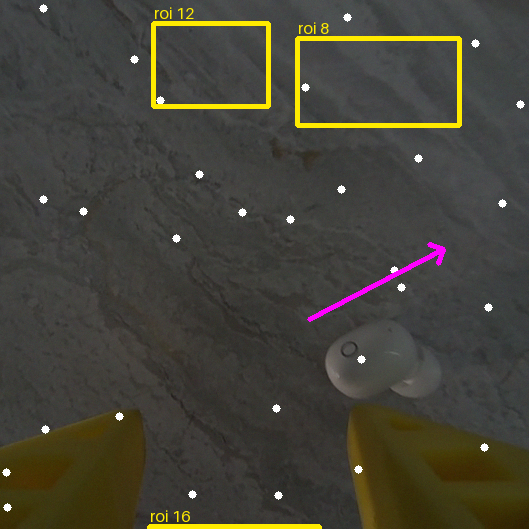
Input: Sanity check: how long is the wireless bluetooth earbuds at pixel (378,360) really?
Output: roughly 28 mm
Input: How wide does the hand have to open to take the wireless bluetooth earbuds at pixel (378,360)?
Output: roughly 17 mm
